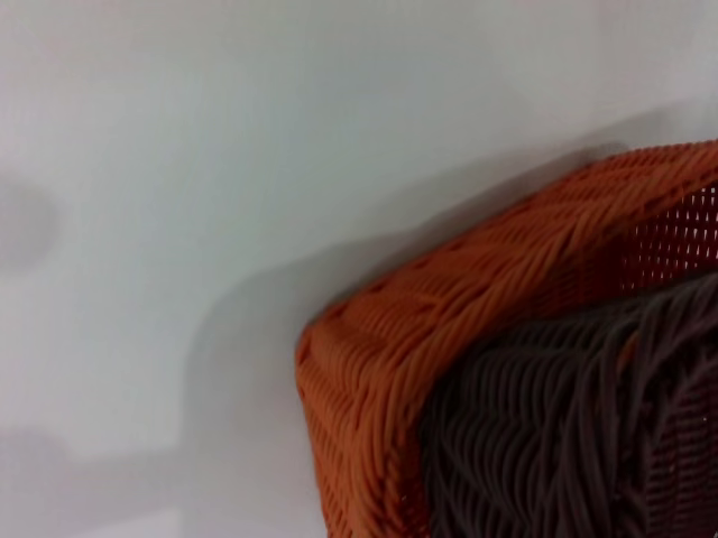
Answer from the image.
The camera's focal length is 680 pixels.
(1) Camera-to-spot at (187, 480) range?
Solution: 27.8 cm
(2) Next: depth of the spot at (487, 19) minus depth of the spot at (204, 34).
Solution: 6.5 cm
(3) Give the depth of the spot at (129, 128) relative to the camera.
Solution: 21.7 cm
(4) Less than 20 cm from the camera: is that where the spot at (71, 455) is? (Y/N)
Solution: N
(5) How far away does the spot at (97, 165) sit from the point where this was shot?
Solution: 21.5 cm
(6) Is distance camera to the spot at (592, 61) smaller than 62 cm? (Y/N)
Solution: Y
